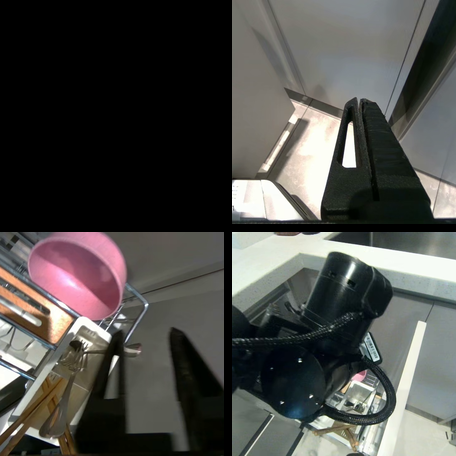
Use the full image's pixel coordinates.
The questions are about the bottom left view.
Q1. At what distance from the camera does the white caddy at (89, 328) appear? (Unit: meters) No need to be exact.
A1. approx. 0.34 m

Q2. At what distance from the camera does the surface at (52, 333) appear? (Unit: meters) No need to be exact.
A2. approx. 0.32 m

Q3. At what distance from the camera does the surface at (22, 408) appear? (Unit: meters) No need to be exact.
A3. approx. 0.31 m

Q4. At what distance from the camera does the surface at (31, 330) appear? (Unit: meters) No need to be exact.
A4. approx. 0.31 m

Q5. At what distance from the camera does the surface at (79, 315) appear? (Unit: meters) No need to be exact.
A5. approx. 0.33 m

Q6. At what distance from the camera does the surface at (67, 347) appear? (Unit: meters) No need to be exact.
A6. approx. 0.33 m

